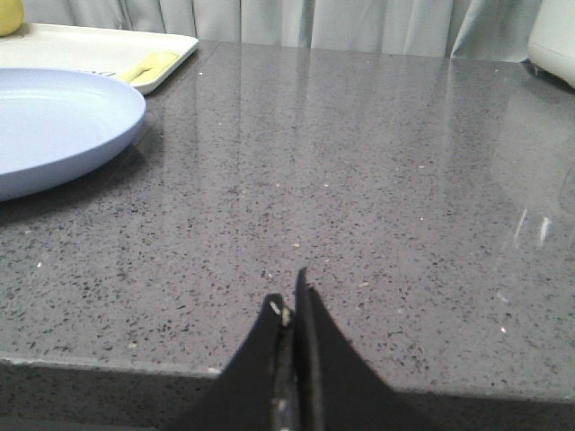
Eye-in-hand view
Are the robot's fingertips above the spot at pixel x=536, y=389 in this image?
Yes.
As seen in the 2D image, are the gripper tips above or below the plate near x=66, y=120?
In the 2D image, the gripper tips are below the plate near x=66, y=120.
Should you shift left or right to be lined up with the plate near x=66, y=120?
Going by the photo, left.
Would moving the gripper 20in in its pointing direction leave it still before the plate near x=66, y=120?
No
